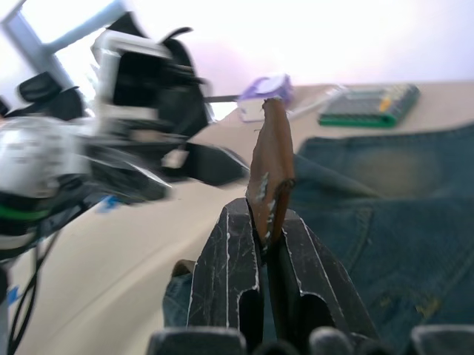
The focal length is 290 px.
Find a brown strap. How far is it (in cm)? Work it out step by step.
Pixel: (272, 173)
Edges: (261, 241), (283, 104)
Apparent span = sqrt((283 - 261)^2 + (241 - 104)^2) = 139 px
Actual span: about 3.4 cm
Depth = focal length * actual span / apparent span = 290 * 3.4 / 139 = 7.1 cm
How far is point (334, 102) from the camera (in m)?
0.573
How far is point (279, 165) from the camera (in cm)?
6.4
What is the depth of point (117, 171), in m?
0.180
